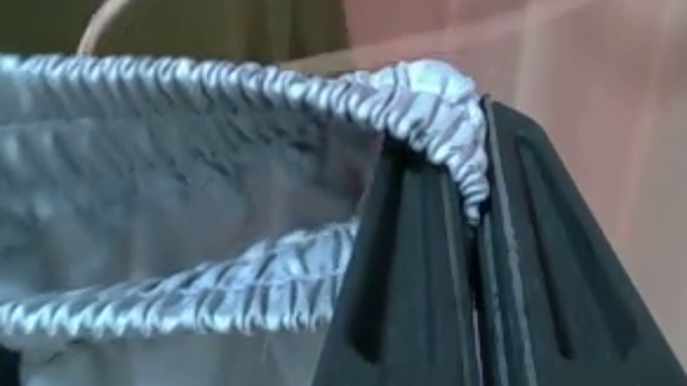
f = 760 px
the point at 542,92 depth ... 66 cm.
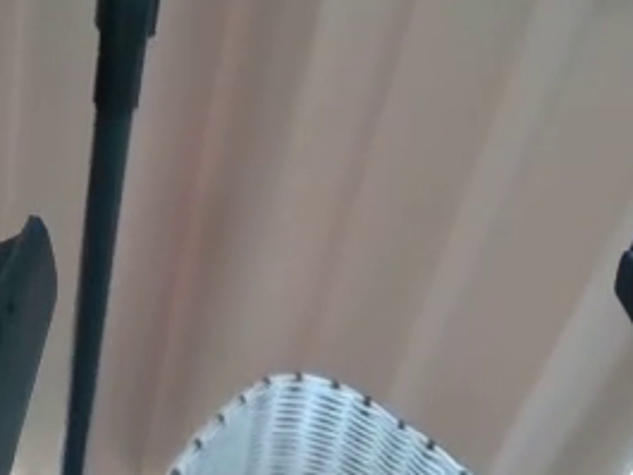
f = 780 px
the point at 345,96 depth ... 76 cm.
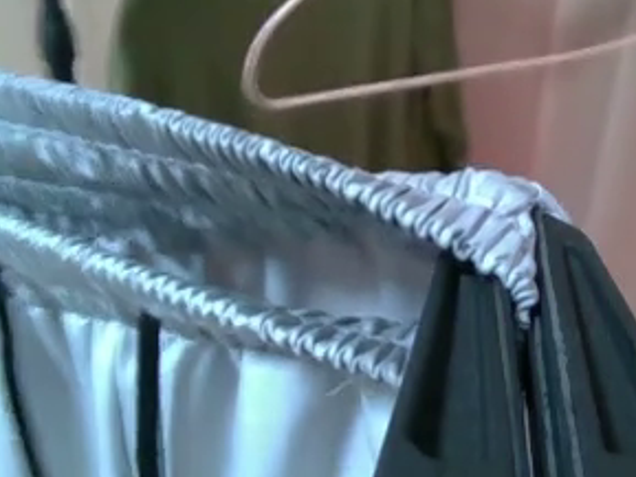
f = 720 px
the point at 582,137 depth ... 69 cm.
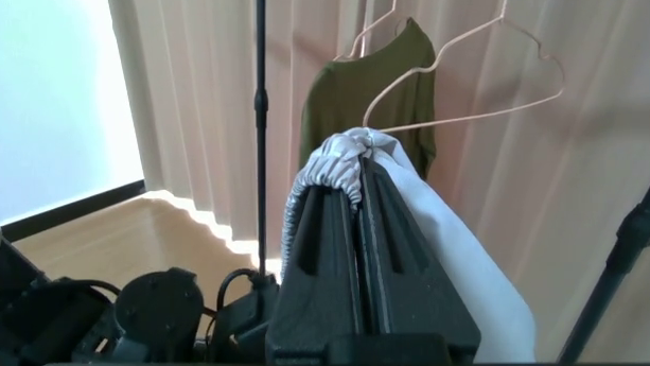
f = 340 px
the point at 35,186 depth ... 154 cm.
